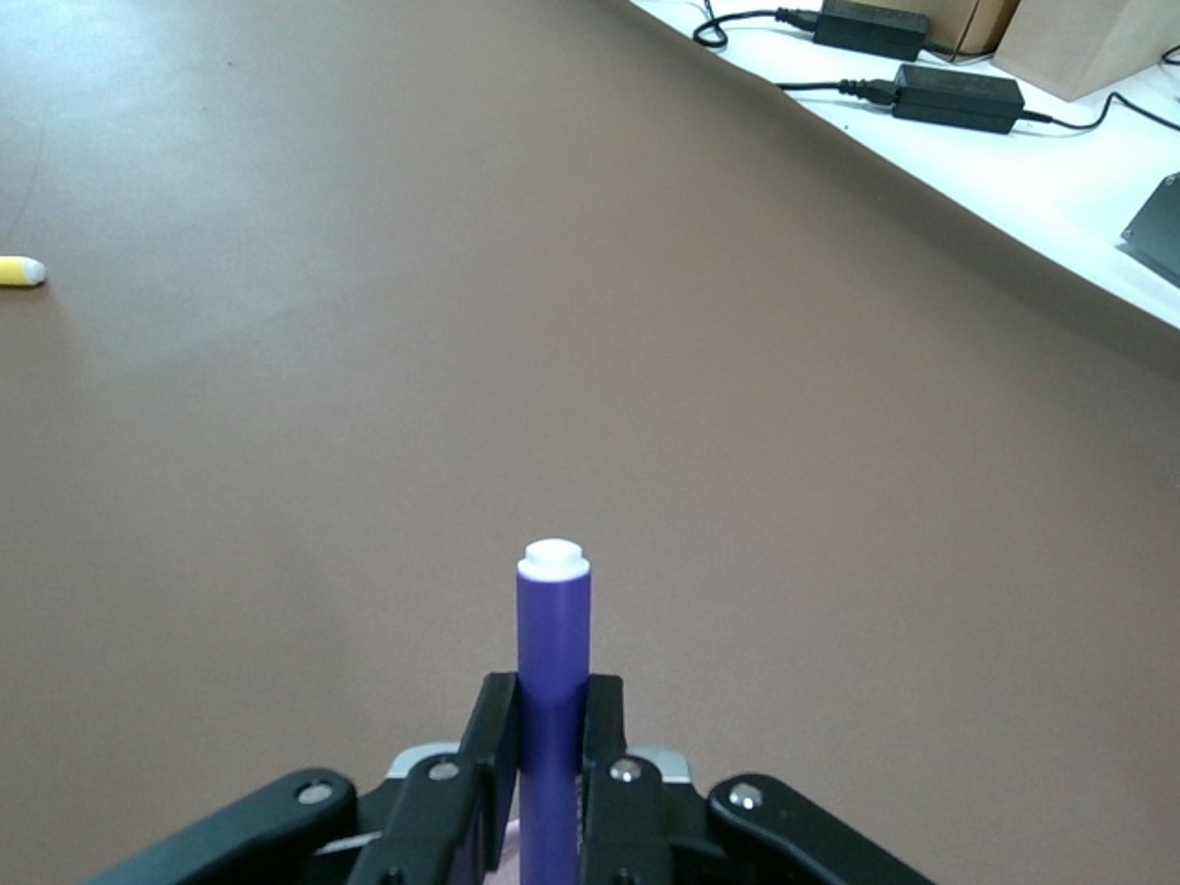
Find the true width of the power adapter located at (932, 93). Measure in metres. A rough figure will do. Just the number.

0.05

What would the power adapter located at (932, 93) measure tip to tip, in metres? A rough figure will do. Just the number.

0.11

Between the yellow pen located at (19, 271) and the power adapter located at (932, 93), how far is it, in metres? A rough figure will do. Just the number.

0.69

